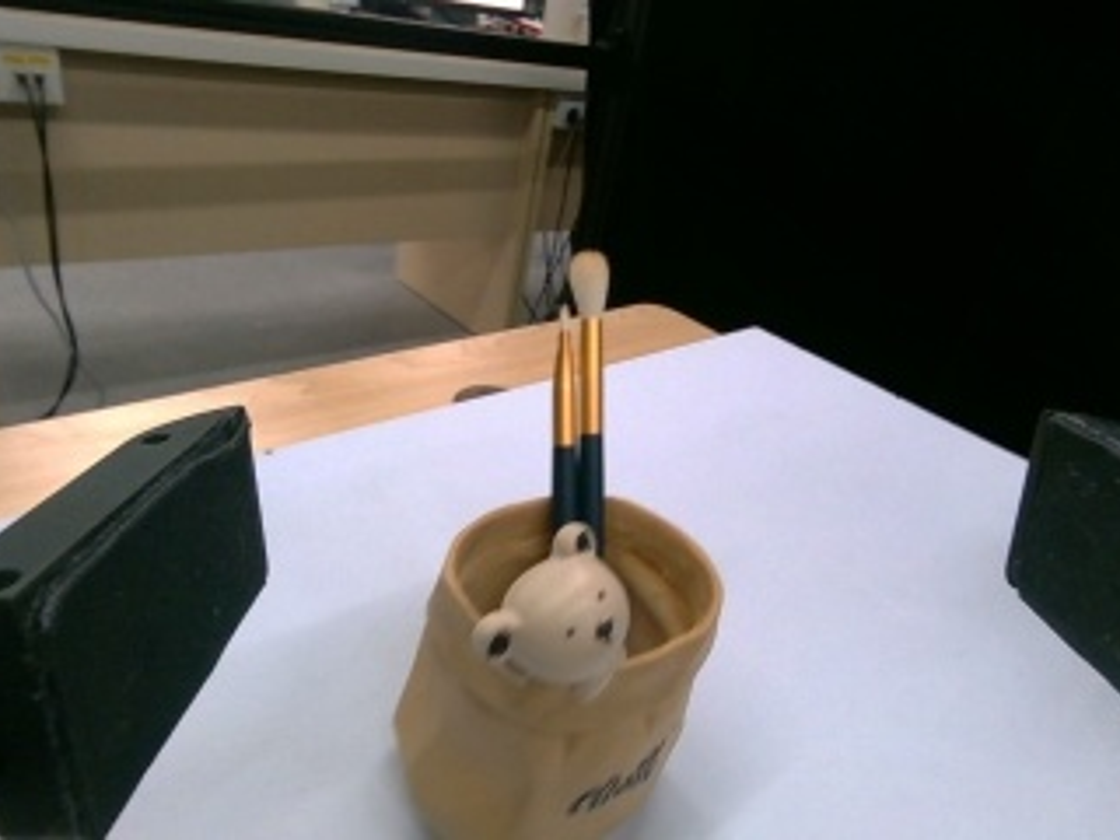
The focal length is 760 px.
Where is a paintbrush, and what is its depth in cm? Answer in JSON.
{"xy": [596, 274], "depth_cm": 23.5}
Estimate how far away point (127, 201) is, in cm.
134.5
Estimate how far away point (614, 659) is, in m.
0.167
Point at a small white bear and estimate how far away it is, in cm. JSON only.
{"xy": [554, 635], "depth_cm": 15.4}
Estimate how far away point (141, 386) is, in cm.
164.0
